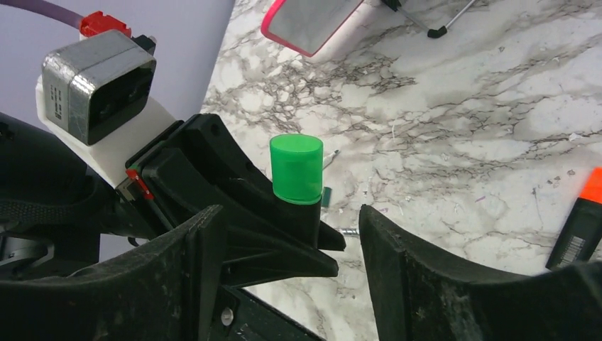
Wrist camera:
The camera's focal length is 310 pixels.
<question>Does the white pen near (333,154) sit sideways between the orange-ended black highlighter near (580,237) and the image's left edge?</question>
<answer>yes</answer>
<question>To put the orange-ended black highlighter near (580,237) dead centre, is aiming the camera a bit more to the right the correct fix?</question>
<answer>yes</answer>
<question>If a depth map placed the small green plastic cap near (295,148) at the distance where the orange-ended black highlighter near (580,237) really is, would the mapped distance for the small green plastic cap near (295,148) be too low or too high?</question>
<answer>too high</answer>
